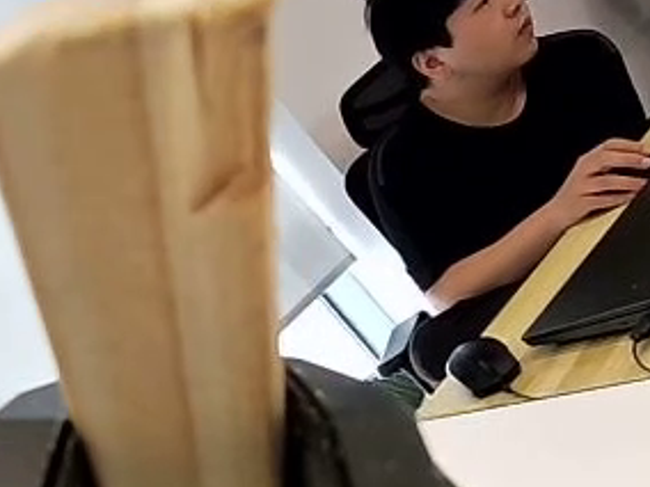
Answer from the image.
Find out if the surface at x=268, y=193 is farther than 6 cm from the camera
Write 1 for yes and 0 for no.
1

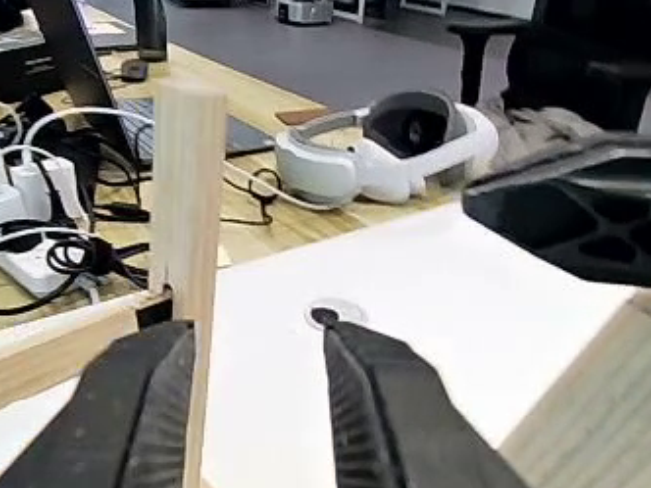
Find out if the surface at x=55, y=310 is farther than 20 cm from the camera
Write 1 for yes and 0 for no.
1

